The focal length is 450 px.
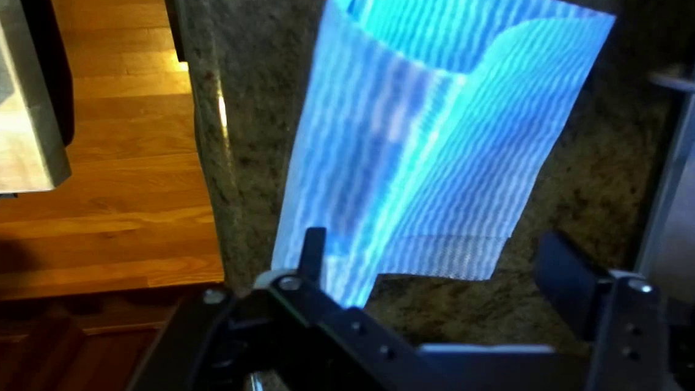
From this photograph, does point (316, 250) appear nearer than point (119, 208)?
Yes

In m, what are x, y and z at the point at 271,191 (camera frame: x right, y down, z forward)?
(-0.042, -0.002, 0.248)

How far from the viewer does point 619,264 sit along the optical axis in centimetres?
29.3

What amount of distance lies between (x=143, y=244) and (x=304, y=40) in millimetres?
1221

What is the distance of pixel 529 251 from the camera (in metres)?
0.281

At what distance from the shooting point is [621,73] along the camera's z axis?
0.240 meters

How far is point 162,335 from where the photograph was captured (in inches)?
3.82

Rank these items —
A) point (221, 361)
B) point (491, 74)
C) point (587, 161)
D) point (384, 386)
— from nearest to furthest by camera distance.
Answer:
point (384, 386) < point (221, 361) < point (491, 74) < point (587, 161)

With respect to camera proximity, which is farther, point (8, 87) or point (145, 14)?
point (145, 14)

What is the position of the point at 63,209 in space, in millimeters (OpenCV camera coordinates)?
(-768, 39, 1214)

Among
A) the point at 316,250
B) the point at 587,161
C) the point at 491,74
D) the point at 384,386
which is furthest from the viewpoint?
the point at 587,161

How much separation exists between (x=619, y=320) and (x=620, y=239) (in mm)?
221

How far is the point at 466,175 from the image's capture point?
0.248 metres

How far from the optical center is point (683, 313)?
114mm

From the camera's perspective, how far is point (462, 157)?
0.240 metres

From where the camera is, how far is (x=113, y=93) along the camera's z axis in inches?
43.14

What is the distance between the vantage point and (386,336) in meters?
0.091

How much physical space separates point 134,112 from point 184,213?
0.299 metres

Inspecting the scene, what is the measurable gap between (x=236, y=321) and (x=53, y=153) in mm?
284

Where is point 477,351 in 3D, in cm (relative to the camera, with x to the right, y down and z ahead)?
(2.8, 3.4, 9.6)

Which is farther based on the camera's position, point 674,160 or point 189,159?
point 189,159

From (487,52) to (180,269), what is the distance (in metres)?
1.285
